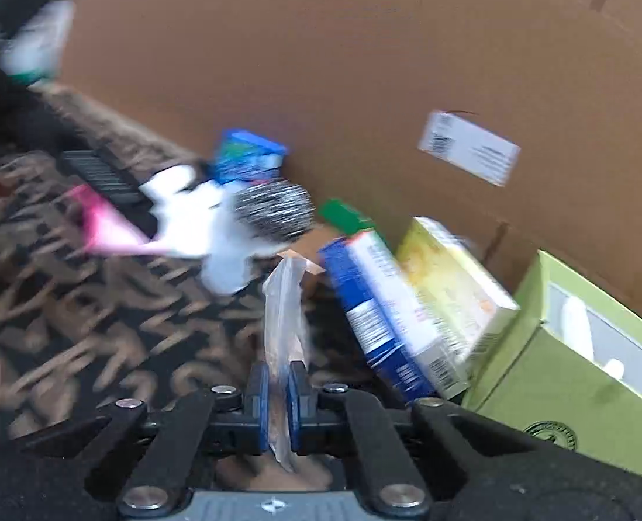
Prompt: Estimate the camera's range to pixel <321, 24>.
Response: 38.5 cm.

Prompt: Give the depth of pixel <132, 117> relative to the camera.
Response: 50.9 cm.

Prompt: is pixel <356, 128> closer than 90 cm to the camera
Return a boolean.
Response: True

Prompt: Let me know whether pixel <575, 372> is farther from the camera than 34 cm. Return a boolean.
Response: False

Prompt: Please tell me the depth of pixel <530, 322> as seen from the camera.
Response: 22.0 cm.

